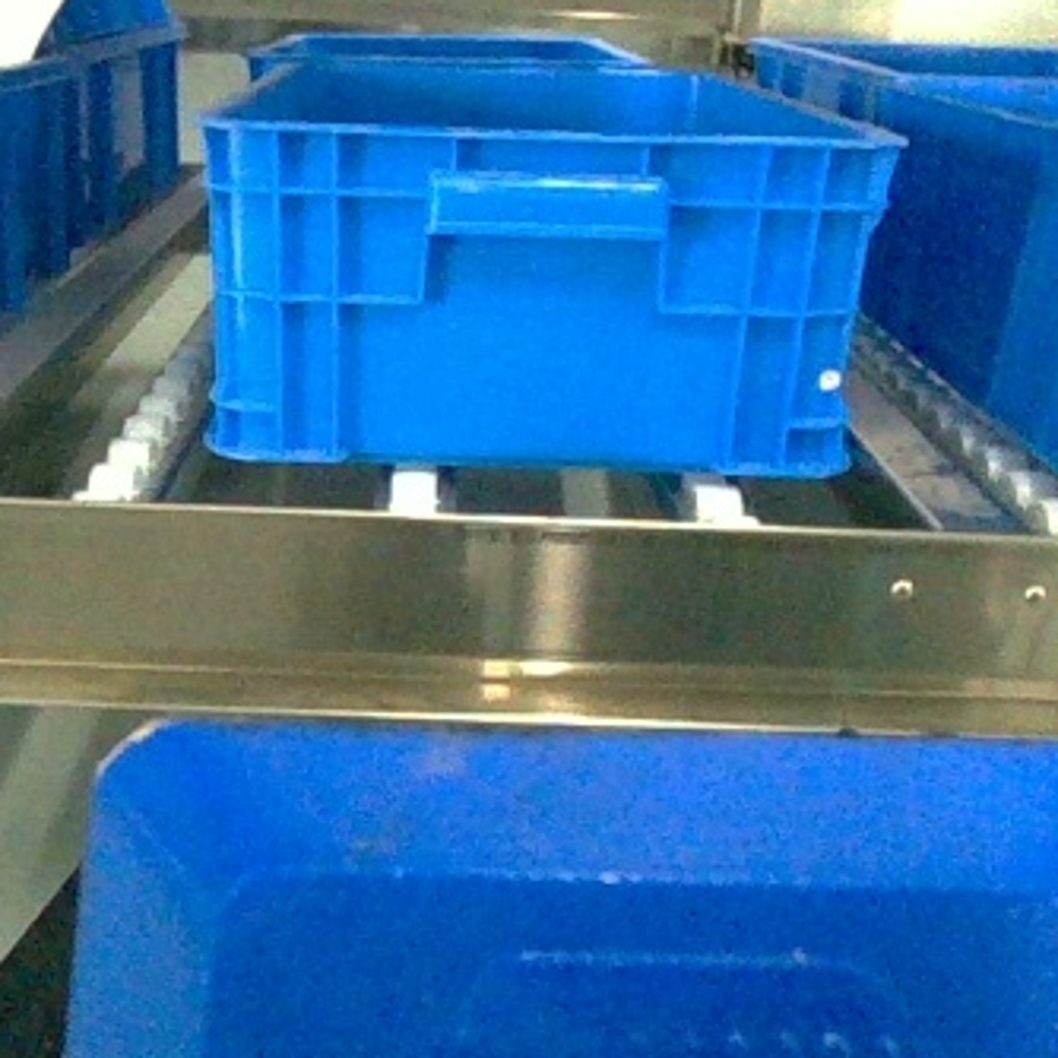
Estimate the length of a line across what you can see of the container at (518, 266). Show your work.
Actual size ≈ 29.3 cm
Endpoints: (216, 258), (855, 276)
Apparent size = sqrt((855 - 216)^2 + (276 - 258)^2) = 639 px
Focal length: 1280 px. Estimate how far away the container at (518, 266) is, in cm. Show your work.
Distance = focal length * actual size / apparent size = 1280 * 29.3 / 639 = 58.7 cm
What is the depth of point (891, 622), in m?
0.553
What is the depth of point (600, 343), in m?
0.600
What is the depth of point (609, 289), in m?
0.588
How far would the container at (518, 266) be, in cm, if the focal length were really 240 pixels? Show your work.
Distance = focal length * actual size / apparent size = 240 * 29.3 / 639 = 11.0 cm
